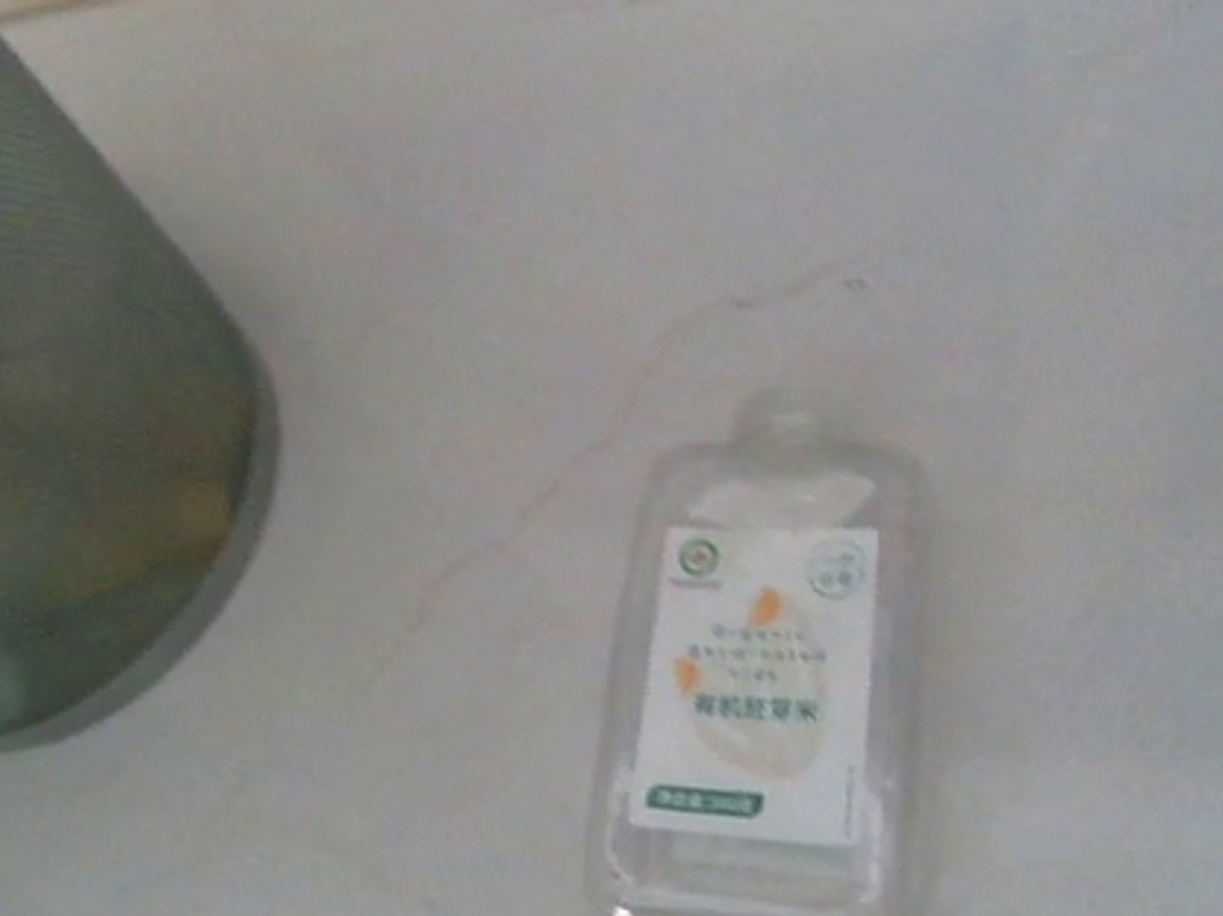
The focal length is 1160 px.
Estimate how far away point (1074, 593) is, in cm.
34.2
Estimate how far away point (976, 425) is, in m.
0.372
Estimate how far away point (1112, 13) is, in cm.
41.9
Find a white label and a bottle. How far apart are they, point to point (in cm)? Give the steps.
White label: at (755, 714), depth ~ 30.5 cm
Bottle: at (750, 817), depth ~ 29.4 cm
Difference across the image ~ 2.5 cm
Depth difference = 30.5 - 29.4 = 1.1 cm
Total distance = sqrt(difference across the image**2 + depth difference**2) = sqrt(2.5**2 + 1.1**2) = 2.7 cm
